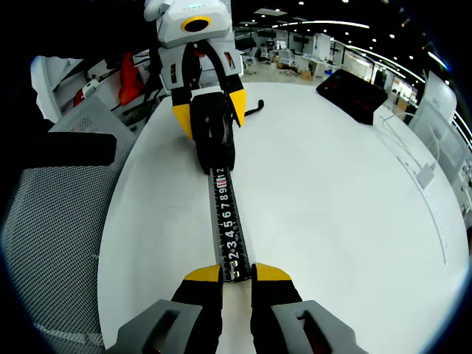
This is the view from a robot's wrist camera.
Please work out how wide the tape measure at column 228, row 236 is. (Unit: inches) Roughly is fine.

1 in

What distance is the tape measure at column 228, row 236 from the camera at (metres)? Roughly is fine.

0.13 m

